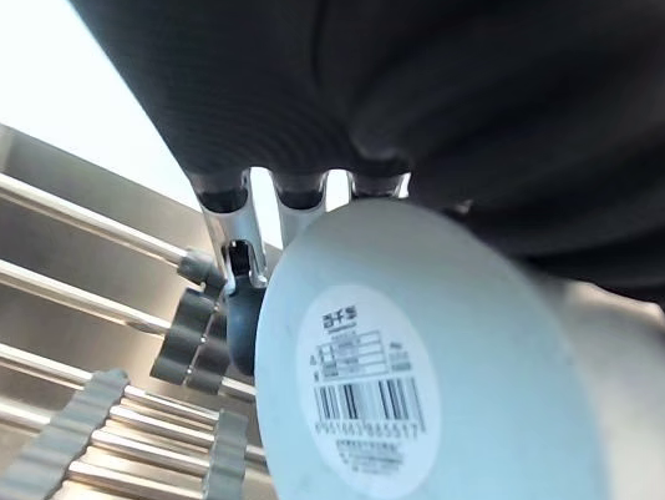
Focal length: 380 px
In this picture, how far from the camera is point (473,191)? 6.1 centimeters.
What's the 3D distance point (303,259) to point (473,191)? 4.6 centimeters.
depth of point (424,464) 6.8 centimeters.
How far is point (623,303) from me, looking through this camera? 6.3 centimeters.
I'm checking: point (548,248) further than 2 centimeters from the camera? Yes.
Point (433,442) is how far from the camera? 6.7 centimeters.
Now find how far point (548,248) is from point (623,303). 2.0 centimeters.
